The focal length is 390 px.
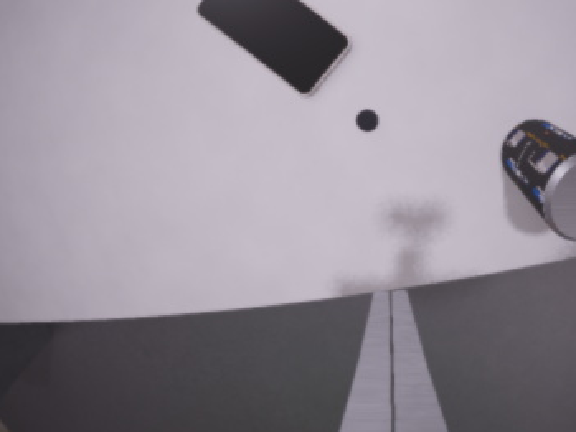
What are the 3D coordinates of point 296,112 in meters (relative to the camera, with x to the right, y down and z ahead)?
(0.005, -0.094, 0.345)

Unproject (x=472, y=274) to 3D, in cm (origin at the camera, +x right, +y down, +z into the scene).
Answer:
(19.1, 6.2, 36.5)

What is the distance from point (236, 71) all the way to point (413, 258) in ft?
0.831

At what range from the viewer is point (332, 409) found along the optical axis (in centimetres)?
142.8

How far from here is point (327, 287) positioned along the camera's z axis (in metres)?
0.416

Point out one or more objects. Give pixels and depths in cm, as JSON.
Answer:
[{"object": "coin", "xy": [367, 121], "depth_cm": 32.9}, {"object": "can", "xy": [565, 178], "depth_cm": 19.2}, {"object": "phone", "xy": [273, 25], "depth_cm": 31.0}]

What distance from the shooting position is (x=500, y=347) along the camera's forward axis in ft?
3.649

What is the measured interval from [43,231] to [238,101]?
38.1cm

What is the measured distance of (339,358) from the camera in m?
1.290

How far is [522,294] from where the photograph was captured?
1.012 m

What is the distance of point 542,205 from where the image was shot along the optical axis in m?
0.208

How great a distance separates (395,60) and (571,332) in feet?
4.109

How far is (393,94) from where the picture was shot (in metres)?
0.315

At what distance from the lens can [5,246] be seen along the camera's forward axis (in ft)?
1.833
